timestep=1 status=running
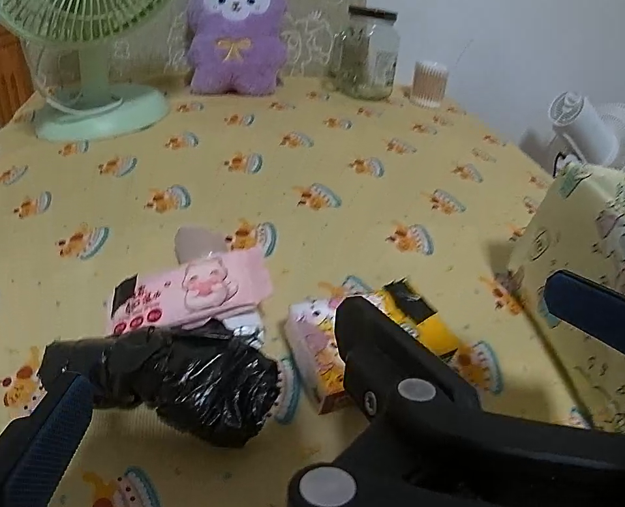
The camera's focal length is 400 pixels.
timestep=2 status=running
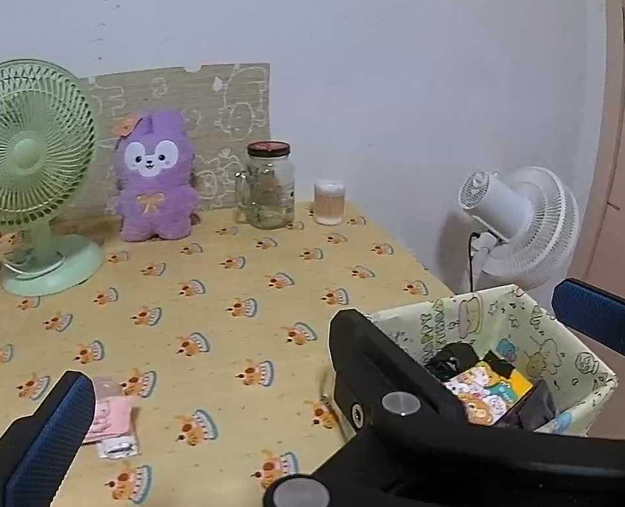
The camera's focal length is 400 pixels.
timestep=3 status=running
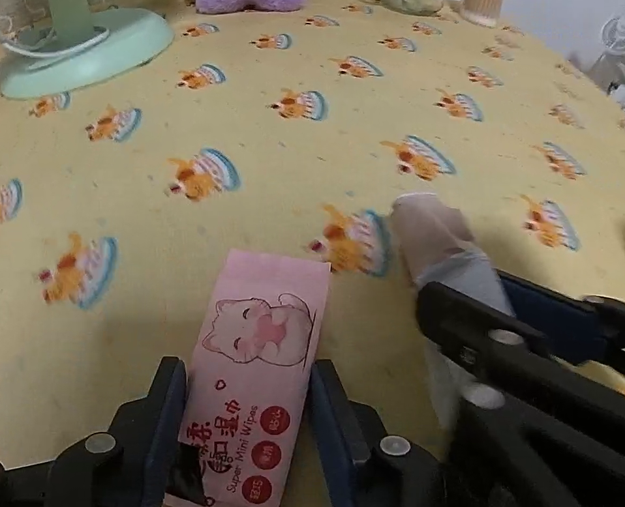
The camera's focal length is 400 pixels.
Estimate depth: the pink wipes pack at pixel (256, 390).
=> Approximately 11.4 cm.
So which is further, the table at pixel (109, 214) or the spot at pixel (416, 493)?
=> The table at pixel (109, 214).
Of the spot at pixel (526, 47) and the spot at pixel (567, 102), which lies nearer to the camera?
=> The spot at pixel (567, 102).
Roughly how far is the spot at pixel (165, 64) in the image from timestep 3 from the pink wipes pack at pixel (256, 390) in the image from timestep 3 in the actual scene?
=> Approximately 26.6 cm.
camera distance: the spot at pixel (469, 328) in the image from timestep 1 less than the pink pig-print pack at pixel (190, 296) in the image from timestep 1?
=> No.
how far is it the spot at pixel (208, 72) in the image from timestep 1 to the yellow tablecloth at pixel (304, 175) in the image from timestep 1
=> Approximately 26.1 cm.
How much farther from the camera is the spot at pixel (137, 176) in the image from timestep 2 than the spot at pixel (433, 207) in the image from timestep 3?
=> 44.1 cm.
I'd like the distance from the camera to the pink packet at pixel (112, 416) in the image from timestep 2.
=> Approximately 27.8 cm.
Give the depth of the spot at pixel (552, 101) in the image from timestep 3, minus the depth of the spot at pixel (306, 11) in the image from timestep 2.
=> -34.7 cm.
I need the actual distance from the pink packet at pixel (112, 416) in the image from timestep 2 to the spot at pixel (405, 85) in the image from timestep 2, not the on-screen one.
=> Approximately 78.1 cm.
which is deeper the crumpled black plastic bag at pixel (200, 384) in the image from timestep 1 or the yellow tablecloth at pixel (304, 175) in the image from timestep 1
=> The yellow tablecloth.
